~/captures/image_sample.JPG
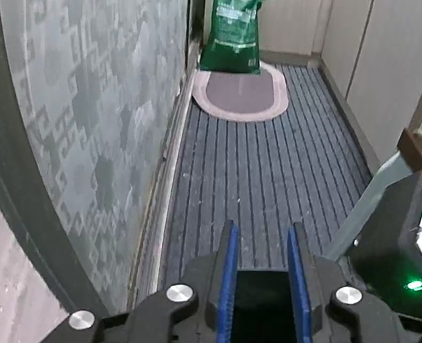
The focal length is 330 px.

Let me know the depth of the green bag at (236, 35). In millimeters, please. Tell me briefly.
Maybe 1316 millimeters.
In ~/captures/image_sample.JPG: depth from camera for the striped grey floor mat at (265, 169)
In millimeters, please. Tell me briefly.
I'd say 958 millimeters.
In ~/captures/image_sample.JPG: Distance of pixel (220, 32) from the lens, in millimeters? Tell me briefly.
1316 millimeters or so.
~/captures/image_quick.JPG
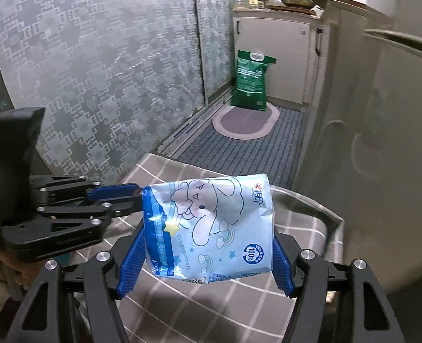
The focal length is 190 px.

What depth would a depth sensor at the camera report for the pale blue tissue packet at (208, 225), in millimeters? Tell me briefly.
Looks like 100 millimeters.
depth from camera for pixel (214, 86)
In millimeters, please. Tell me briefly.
I'd say 1231 millimeters.
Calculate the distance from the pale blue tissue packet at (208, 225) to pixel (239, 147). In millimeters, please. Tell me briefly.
Close to 960 millimeters.
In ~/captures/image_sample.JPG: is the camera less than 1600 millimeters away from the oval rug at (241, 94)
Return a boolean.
true
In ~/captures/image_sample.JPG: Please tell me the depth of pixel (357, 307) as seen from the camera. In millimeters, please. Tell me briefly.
It's roughly 75 millimeters from the lens.
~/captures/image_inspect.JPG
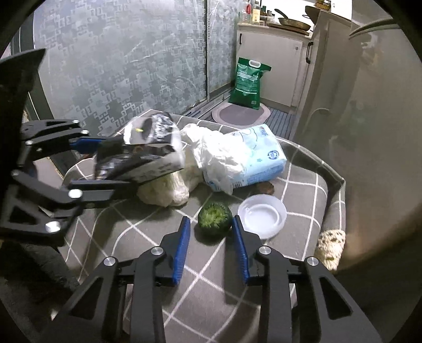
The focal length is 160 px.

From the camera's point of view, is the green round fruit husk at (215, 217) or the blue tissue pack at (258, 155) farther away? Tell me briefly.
My answer is the blue tissue pack.
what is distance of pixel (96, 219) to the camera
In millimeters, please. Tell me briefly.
117 millimeters from the camera.
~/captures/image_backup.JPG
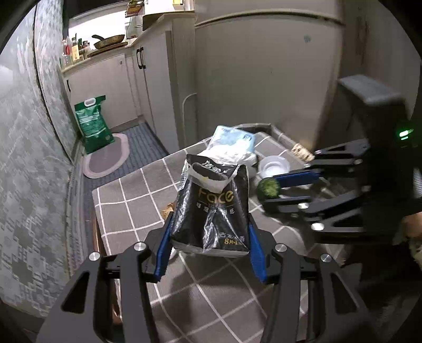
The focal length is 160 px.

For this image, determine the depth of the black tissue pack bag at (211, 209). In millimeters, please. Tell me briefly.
The black tissue pack bag at (211, 209) sits about 105 millimeters away.
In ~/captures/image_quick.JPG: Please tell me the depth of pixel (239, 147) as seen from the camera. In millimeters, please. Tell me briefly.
I'd say 1034 millimeters.
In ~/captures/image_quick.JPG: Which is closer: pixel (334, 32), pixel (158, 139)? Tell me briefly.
The nearer one is pixel (334, 32).
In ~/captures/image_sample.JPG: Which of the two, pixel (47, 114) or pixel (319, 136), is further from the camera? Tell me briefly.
Pixel (319, 136), by depth.
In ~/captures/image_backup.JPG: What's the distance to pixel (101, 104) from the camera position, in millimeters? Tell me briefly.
Pixel (101, 104) sits about 1000 millimeters away.
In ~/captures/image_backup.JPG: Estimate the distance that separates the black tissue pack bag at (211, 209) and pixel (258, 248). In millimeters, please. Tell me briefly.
Somewhere around 40 millimeters.
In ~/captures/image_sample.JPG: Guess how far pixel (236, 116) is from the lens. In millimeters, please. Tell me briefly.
Somewhere near 1158 millimeters.
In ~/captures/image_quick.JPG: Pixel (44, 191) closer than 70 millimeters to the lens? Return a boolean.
false
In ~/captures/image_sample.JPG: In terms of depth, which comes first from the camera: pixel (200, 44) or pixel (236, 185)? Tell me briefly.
Pixel (236, 185) sits closer.
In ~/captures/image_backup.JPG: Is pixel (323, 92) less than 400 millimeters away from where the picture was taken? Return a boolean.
true
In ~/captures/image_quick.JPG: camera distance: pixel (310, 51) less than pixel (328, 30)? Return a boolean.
false
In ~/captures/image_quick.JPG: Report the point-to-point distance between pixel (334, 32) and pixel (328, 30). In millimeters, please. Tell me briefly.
About 23 millimeters, straight-line.
